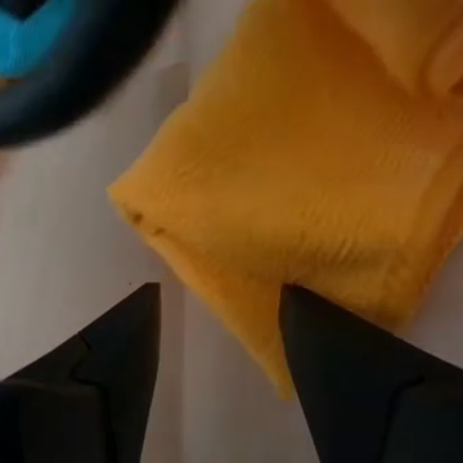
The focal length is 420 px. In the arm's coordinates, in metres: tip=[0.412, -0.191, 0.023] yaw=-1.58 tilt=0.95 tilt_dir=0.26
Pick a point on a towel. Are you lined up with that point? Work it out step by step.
Towel: at (259, 327)
Going straight down, the gripper lands at: (240, 322)
Error right in the image ≈ 0.005 m
Error up in the image ≈ -0.001 m
Image right, in the arm's axes = (cos(yaw), sin(yaw)) = (cos(-1.58), sin(-1.58)) = (-0.009, -1.000)
Image up, in the arm's axes = (-sin(yaw), cos(yaw)) = (1.000, -0.009)
Move = error right · image right + error up · image up = 0.005 · (-0.009, -1.000) + (-0.001) · (1.000, -0.009) = (-0.001, -0.005) m
New position = tip + move = (0.412, -0.191) + (-0.001, -0.005) = (0.411, -0.196) m
Distance to move = √((-0.001)² + (-0.005)²) = 0.005 m
Lined up (within 0.02 m)? 0.005 < 0.02, so yes
